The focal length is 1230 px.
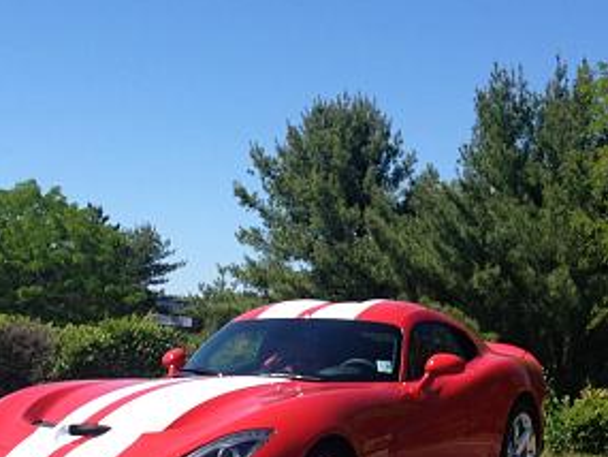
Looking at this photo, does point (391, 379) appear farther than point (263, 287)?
No

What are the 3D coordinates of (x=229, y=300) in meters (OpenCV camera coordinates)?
(-2.34, 2.25, 38.63)

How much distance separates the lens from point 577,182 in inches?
1153

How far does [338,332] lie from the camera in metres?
6.63

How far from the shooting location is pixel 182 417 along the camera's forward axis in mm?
5286

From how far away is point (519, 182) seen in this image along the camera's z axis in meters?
31.1

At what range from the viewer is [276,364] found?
21.1ft

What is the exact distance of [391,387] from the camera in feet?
20.1

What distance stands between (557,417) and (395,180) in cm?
3094

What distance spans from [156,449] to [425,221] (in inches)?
1022

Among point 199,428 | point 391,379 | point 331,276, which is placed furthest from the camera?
point 331,276

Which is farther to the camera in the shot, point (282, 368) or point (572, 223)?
point (572, 223)

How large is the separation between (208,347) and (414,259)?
919 inches

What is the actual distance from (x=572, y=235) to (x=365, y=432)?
23.3m

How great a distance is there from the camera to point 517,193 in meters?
31.1

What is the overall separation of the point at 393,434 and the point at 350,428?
46 cm

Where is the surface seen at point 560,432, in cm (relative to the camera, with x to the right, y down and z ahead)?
(214, 170, 1021)

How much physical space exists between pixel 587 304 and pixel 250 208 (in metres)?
17.4

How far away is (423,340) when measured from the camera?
22.4 feet

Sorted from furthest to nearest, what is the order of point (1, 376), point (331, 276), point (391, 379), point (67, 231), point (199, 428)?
point (67, 231) > point (331, 276) > point (1, 376) > point (391, 379) > point (199, 428)

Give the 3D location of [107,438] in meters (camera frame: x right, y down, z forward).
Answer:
(-0.83, 0.89, 5.17)

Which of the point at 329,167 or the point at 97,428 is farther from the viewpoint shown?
the point at 329,167

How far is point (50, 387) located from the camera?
241 inches
